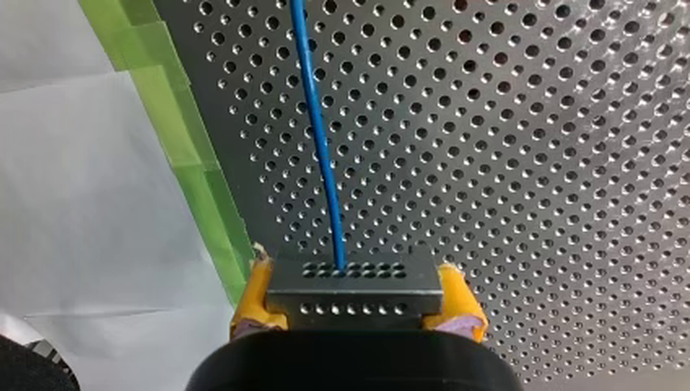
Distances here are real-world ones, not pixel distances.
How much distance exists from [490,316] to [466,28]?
26.4 cm

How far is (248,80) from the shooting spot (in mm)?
353

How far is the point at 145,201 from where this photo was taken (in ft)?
1.40

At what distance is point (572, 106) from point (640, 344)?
259 mm

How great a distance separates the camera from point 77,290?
0.52 metres

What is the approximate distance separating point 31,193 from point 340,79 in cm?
30.4

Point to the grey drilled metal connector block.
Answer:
(353, 285)

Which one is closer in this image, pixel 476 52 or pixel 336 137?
pixel 476 52

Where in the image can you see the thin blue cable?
(316, 137)

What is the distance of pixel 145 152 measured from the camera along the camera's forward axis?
397mm

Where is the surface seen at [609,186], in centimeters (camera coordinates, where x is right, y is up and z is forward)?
(19.8, 1.7, 37.2)

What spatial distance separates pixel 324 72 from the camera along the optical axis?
0.35 meters

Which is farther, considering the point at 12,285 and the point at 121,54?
the point at 12,285

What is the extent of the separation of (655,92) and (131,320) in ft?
1.71

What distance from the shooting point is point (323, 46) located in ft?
1.09

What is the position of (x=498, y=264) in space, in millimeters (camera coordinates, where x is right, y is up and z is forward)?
(131, -48, 422)

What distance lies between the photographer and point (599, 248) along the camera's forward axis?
1.323 feet

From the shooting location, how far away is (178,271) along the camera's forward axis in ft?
1.55

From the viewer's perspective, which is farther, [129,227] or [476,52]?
[129,227]
